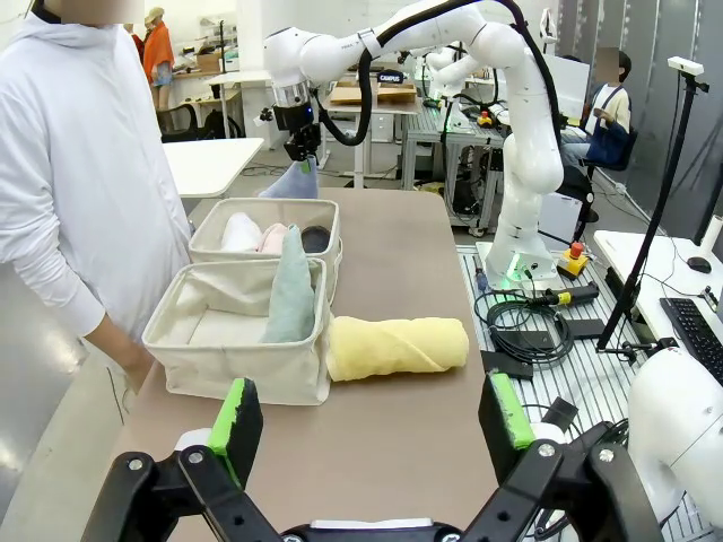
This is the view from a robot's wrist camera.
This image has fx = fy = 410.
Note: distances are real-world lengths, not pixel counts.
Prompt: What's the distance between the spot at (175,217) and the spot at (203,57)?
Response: 3.86 m.

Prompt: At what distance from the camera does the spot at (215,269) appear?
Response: 0.72 m.

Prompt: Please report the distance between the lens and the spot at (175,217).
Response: 0.82 m.

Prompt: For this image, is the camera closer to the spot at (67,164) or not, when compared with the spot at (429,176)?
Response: Yes.

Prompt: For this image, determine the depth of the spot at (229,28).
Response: 3.93 m.

